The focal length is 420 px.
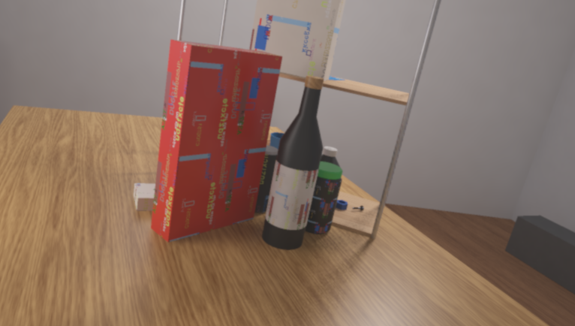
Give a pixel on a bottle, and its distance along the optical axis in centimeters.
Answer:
(295, 173), 70.7 centimeters

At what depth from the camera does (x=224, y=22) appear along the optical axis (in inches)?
41.55

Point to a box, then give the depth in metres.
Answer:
[212, 137], 0.693 metres

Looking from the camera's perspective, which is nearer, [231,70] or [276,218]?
[231,70]

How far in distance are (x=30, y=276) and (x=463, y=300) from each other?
649mm

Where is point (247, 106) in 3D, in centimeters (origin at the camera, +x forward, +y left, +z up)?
(72.7, 6.9, 9.7)

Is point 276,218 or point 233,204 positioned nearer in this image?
point 276,218

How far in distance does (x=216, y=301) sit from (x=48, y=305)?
0.668 feet

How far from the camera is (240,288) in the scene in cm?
62.0

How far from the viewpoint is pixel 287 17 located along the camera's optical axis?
83.9cm

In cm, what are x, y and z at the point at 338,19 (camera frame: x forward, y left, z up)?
(83.2, -10.0, 28.4)

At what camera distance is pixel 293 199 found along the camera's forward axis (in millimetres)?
721

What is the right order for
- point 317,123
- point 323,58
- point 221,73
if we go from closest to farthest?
point 221,73 < point 317,123 < point 323,58

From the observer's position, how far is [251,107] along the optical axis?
2.407 ft

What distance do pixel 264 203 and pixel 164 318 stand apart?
0.369 meters

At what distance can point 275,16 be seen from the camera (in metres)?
0.844

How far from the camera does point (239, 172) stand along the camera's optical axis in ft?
2.523

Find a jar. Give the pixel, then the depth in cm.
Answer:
(324, 198), 80.2 cm

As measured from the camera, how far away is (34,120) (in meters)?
1.171

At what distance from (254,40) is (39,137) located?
0.610m
